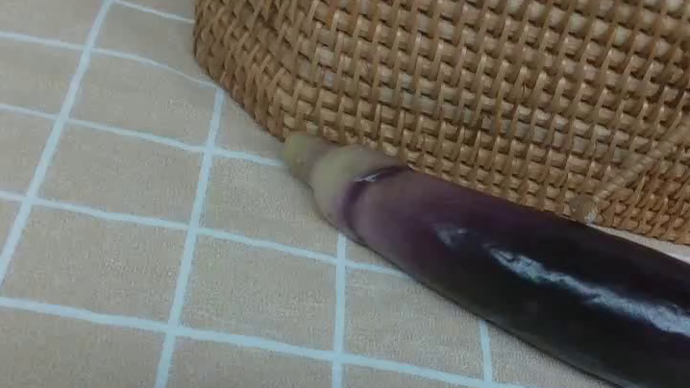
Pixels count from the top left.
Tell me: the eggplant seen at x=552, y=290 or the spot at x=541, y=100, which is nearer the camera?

The eggplant seen at x=552, y=290.

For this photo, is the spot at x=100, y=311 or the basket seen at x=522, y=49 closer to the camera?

The spot at x=100, y=311.

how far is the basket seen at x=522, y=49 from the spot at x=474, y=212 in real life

5.5 cm.

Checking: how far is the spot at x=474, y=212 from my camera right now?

26.5 cm.

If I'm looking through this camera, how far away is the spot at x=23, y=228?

25.2 cm.

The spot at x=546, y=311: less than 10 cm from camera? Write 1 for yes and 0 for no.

0

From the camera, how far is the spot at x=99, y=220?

26.2 cm.

